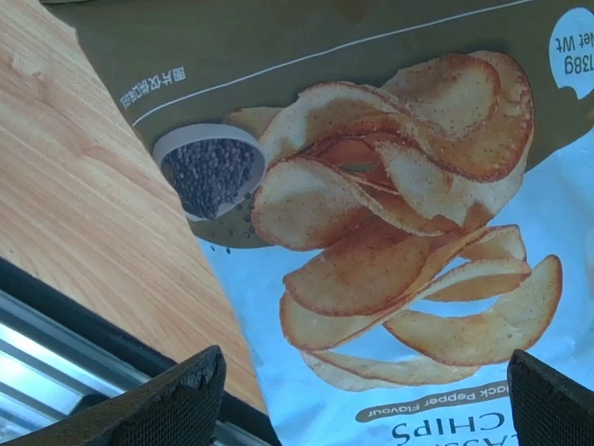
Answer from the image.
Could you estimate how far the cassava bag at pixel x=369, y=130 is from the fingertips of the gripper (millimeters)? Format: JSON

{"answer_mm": 67}

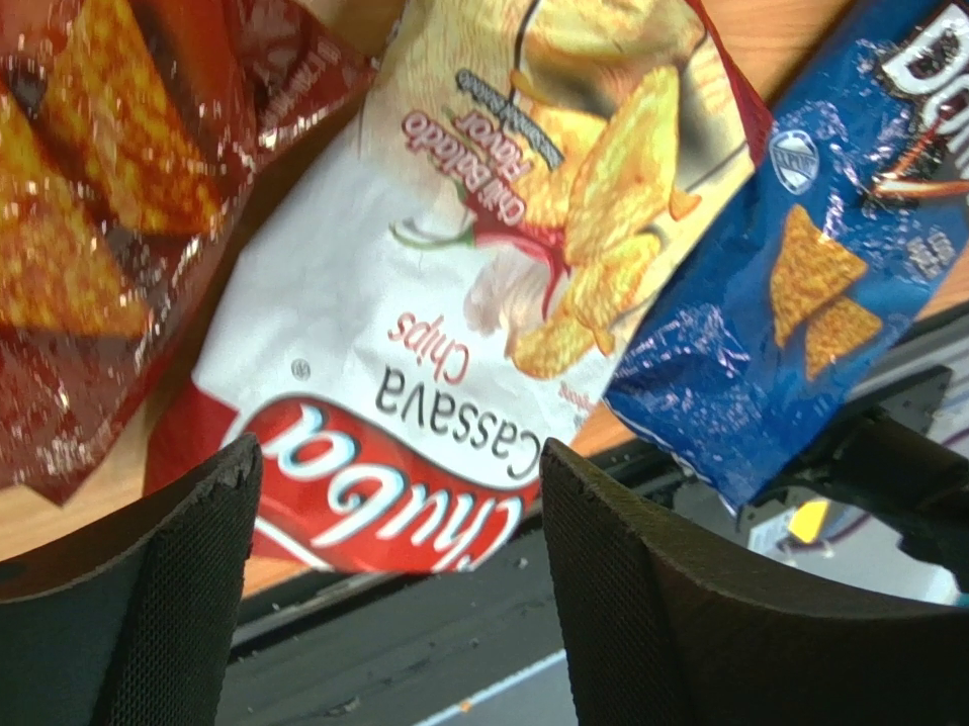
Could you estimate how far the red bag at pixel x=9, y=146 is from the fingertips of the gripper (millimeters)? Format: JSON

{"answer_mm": 108}

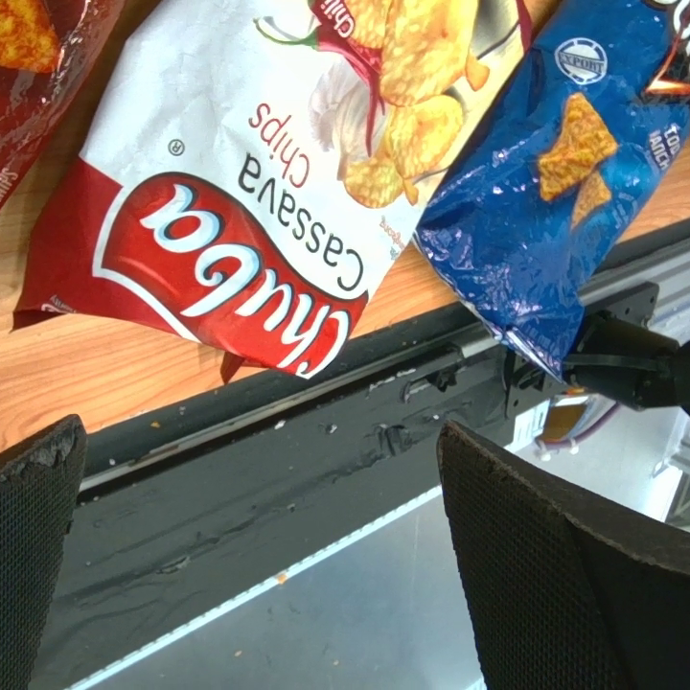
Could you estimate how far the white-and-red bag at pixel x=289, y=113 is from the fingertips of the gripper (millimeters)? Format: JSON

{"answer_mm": 131}

